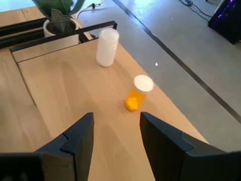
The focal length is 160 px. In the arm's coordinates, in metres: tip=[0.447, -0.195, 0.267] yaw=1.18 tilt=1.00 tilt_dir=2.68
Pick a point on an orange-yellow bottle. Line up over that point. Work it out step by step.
Orange-yellow bottle: pixel (137, 94)
Spot straight below the gripper: (101, 162)
Gap right in the picture ≈ 0.043 m
Gap up in the picture ≈ 0.075 m
Picture right, in the arm's axes = (cos(yaw), sin(yaw)) = (cos(1.18), sin(1.18)) = (0.381, 0.925)
Picture up, in the arm's axes = (-sin(yaw), cos(yaw)) = (-0.925, 0.381)
Move = gap right × picture right + gap up × picture up = 0.043 × (0.381, 0.925) + 0.075 × (-0.925, 0.381) = (-0.053, 0.068) m
Goal = tip + move = (0.447, -0.195) + (-0.053, 0.068) = (0.394, -0.127) m
Distance to move = √((-0.053)² + 0.068²) = 0.086 m
Lined up before moving (within 0.02 m)? 0.086 ≥ 0.02, so no
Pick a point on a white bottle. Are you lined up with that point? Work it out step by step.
White bottle: pixel (107, 47)
Spot straight below the gripper: (101, 162)
Gap right in the picture ≈ 0.003 m
Gap up in the picture ≈ 0.163 m
Picture right, in the arm's axes = (cos(yaw), sin(yaw)) = (cos(1.18), sin(1.18)) = (0.381, 0.925)
Picture up, in the arm's axes = (-sin(yaw), cos(yaw)) = (-0.925, 0.381)
Move = gap right × picture right + gap up × picture up = 0.003 × (0.381, 0.925) + 0.163 × (-0.925, 0.381) = (-0.150, 0.065) m
Goal = tip + move = (0.447, -0.195) + (-0.150, 0.065) = (0.297, -0.130) m
Distance to move = √((-0.150)² + 0.065²) = 0.163 m
Lined up (within 0.02 m)? 0.163 ≥ 0.02, so no
